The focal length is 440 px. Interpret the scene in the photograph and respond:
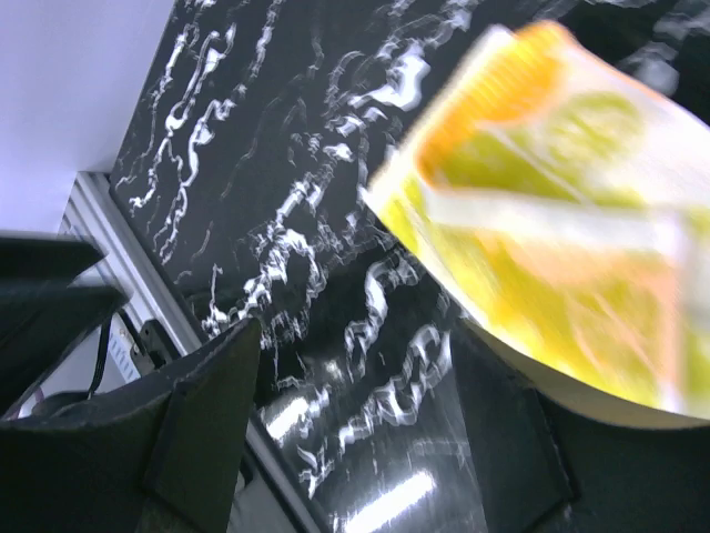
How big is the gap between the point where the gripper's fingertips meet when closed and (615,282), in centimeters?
13.3

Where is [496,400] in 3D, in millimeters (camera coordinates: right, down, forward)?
(32, 30, 101)

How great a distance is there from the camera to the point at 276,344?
0.365m

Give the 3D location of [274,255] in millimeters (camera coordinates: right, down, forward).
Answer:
(-69, -12, 353)

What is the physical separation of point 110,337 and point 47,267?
1.149ft

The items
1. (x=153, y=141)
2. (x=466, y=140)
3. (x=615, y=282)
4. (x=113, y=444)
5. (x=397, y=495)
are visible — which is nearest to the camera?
(x=113, y=444)

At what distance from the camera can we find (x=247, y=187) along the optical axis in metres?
0.359

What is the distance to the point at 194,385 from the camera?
0.297 ft

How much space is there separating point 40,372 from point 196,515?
0.138m

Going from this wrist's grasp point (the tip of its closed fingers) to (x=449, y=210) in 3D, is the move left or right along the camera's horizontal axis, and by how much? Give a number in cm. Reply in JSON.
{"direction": "right", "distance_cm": 4.6}

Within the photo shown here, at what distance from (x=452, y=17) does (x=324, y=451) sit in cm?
32.0

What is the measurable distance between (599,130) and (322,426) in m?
0.280

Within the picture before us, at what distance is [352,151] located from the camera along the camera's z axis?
298 millimetres

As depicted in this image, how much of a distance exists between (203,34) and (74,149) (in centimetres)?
23.8

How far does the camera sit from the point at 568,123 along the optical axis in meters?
0.210

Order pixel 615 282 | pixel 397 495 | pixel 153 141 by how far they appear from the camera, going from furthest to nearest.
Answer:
1. pixel 153 141
2. pixel 397 495
3. pixel 615 282

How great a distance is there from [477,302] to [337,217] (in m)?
0.128

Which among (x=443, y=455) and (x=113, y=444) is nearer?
(x=113, y=444)

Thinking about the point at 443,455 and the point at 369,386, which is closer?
the point at 443,455

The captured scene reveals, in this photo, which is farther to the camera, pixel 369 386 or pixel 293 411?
pixel 293 411

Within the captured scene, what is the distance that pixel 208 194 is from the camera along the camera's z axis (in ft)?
1.277

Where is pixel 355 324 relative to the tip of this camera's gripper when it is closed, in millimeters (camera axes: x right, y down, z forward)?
(-1, 19, 167)

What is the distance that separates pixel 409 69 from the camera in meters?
0.266

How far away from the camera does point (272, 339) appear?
0.368 m

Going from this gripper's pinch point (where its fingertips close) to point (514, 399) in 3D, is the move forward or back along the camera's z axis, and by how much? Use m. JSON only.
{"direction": "back", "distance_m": 0.060}

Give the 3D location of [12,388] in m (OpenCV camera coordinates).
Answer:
(-0.143, 0.048, 0.178)

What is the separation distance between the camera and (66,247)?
21.5 centimetres
